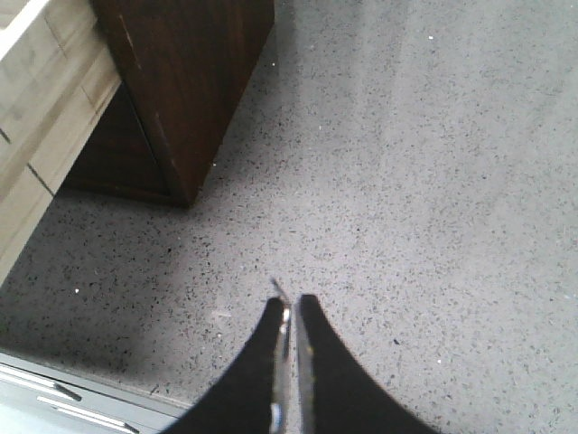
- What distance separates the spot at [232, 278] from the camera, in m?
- Around 0.297 m
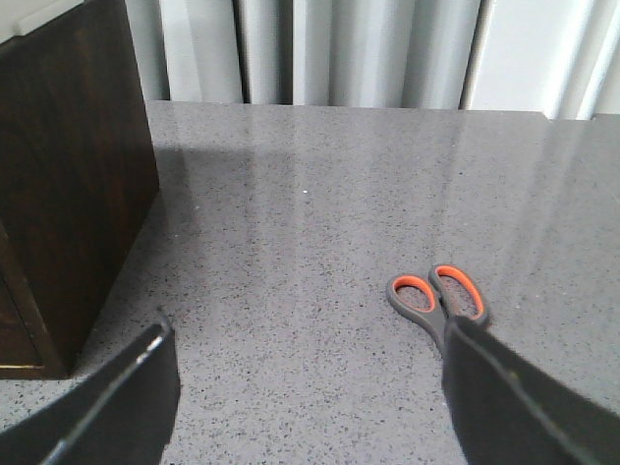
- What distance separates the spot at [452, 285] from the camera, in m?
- Around 0.421 m
